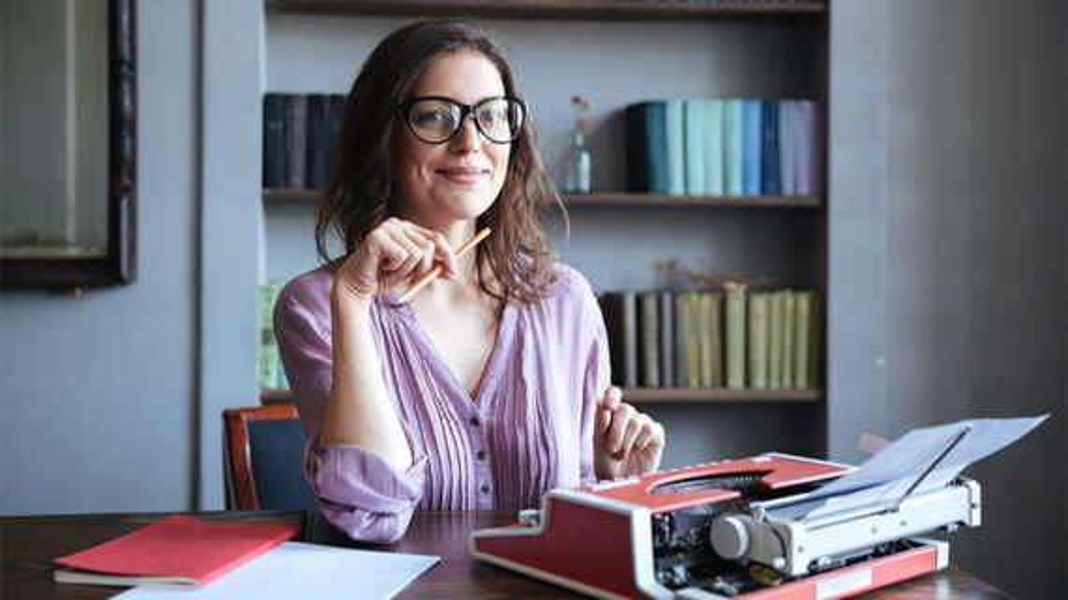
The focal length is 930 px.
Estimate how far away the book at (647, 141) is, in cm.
278.3
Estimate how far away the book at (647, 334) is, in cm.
276.8
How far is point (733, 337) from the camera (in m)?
2.768
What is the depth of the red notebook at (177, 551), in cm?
97.9
